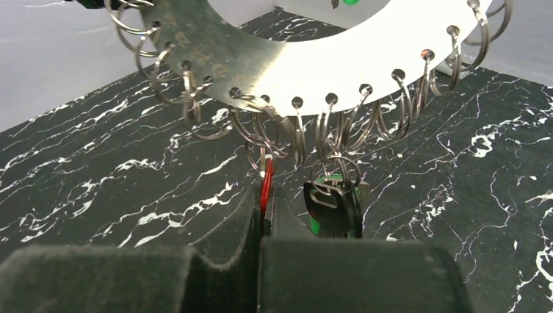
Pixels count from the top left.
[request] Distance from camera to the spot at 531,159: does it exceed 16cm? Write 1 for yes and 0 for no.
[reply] 1
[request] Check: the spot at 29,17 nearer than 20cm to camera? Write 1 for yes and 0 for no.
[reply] 0
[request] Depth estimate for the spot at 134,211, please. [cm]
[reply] ~36.3cm
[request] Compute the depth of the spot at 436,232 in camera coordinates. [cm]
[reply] ~29.7cm
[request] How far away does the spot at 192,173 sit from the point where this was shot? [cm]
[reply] ~39.6cm
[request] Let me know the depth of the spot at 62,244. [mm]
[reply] ~341mm
